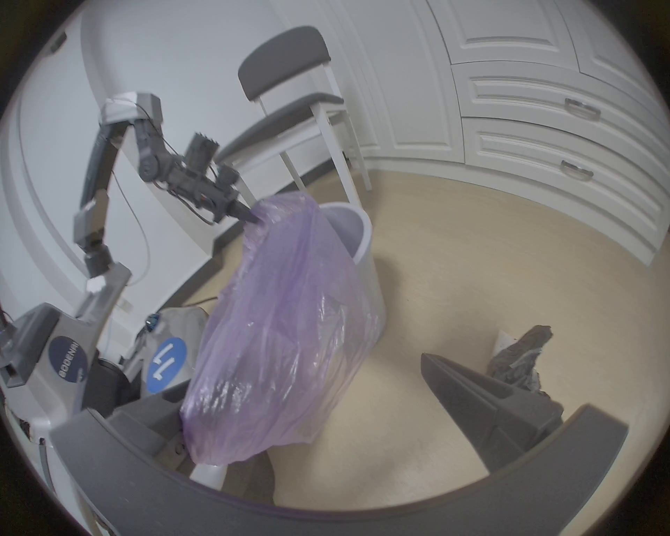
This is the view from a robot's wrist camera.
Query: depth of the point at x=440, y=414
[centimetres]
Result: about 22.4 centimetres
Query: Seen from the camera, which is farther off, the point at x=446, y=177 or the point at x=437, y=319?
Result: the point at x=446, y=177
Query: depth from camera for the point at x=369, y=122
[centimetres]
Result: about 74.9 centimetres
